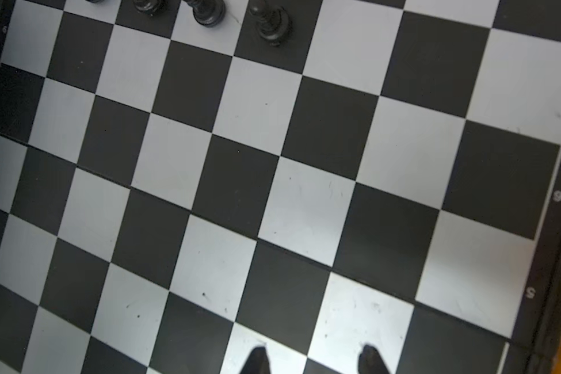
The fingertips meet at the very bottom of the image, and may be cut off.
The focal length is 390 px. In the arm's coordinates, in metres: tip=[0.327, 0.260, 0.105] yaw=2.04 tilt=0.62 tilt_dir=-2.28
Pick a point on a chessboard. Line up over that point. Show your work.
Chessboard: at (215, 193)
Spot straight below the gripper: (351, 293)
Gap right in the image ≈ -0.063 m
Gap up in the image ≈ 0.040 m
Image right, in the arm's axes = (cos(yaw), sin(yaw)) = (cos(2.04), sin(2.04)) = (-0.452, 0.892)
Image up, in the arm's axes = (-sin(yaw), cos(yaw)) = (-0.892, -0.452)
Move = gap right × image right + gap up × image up = -0.063 × (-0.452, 0.892) + 0.040 × (-0.892, -0.452) = (-0.007, -0.074) m
New position = tip + move = (0.327, 0.260) + (-0.007, -0.074) = (0.320, 0.186) m
Distance to move = √((-0.007)² + (-0.074)²) = 0.074 m
Lined up before the move (within 0.02 m)? 0.074 ≥ 0.02, so no
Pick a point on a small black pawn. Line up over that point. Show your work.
Small black pawn: at (207, 2)
Spot straight below the gripper: (351, 293)
Gap right in the image ≈ -0.062 m
Gap up in the image ≈ 0.121 m
Image right, in the arm's axes = (cos(yaw), sin(yaw)) = (cos(2.04), sin(2.04)) = (-0.452, 0.892)
Image up, in the arm's axes = (-sin(yaw), cos(yaw)) = (-0.892, -0.452)
Move = gap right × image right + gap up × image up = -0.062 × (-0.452, 0.892) + 0.121 × (-0.892, -0.452) = (-0.080, -0.110) m
New position = tip + move = (0.327, 0.260) + (-0.080, -0.110) = (0.247, 0.150) m
Distance to move = √((-0.080)² + (-0.110)²) = 0.136 m
Lined up before the move (within 0.02 m)? 0.136 ≥ 0.02, so no
